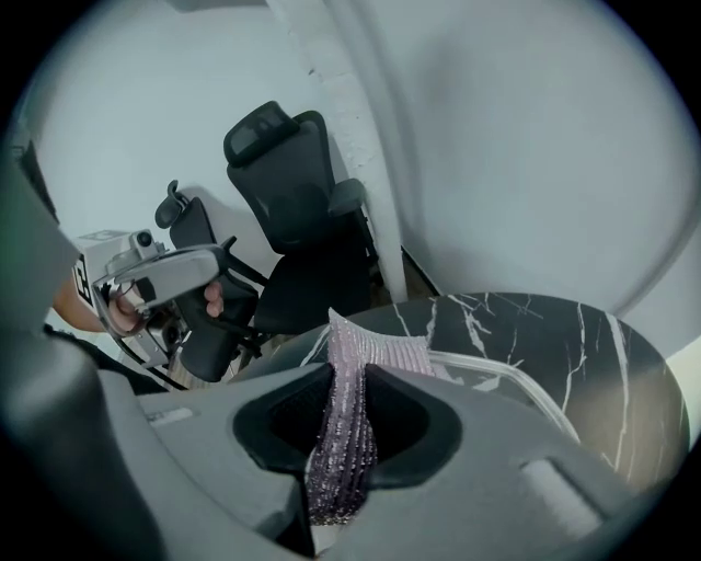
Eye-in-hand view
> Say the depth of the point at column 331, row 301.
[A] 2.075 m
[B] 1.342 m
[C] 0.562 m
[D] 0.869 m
C
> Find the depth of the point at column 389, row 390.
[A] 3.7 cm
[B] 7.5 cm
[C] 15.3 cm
B
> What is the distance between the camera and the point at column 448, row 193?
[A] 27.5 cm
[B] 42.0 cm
B
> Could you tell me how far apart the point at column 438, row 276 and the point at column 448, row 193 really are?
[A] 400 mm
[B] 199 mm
A
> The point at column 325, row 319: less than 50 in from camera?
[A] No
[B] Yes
B
